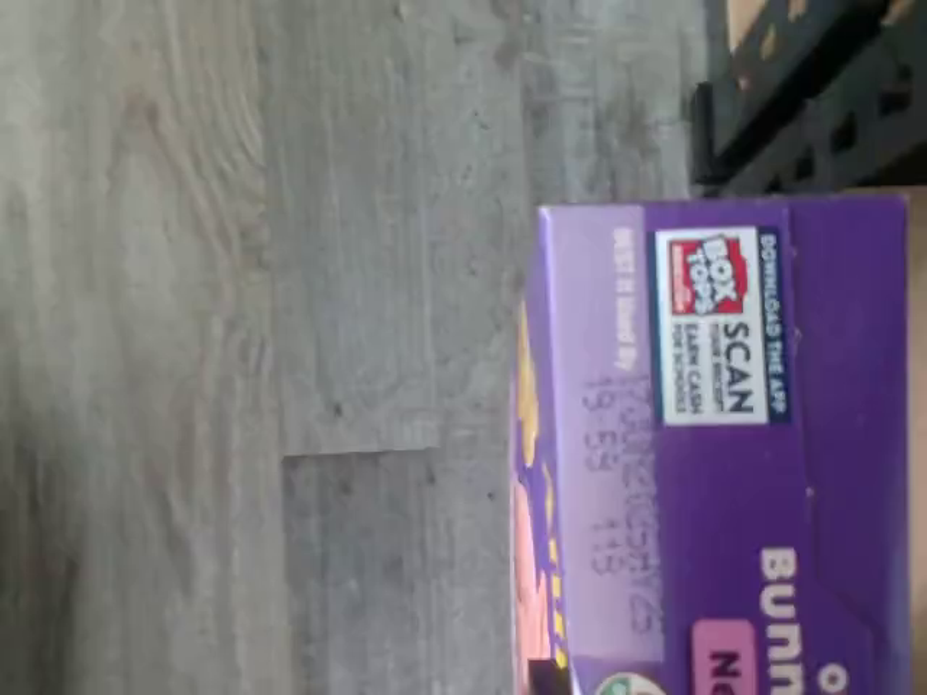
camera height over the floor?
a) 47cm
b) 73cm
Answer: a) 47cm
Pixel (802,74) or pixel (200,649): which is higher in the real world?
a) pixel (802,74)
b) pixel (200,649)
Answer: a) pixel (802,74)
